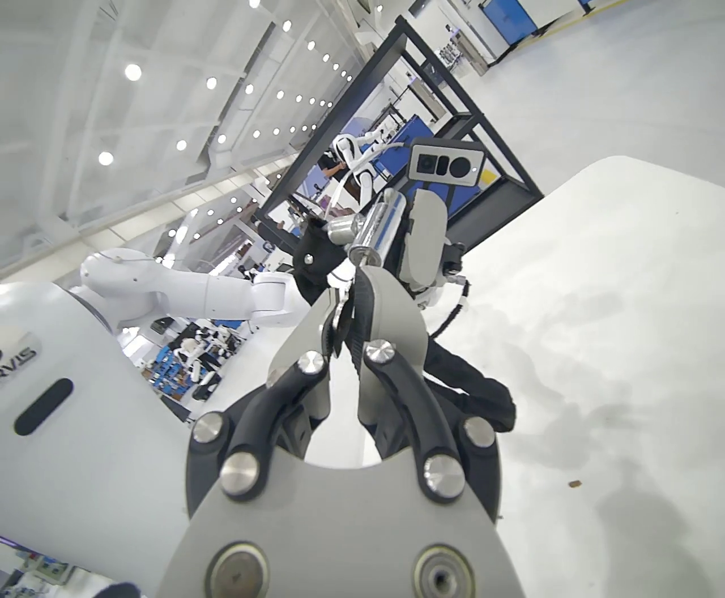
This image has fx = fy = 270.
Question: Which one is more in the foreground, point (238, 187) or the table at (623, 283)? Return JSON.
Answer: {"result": "table at (623, 283)"}

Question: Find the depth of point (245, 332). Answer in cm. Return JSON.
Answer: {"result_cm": 572.8}

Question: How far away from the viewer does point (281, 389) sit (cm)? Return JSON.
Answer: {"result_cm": 7.8}

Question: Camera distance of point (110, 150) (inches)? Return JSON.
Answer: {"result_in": 142.4}

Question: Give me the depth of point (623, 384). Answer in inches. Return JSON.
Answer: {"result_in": 9.5}

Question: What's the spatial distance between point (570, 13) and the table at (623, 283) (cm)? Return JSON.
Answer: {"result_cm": 541.6}

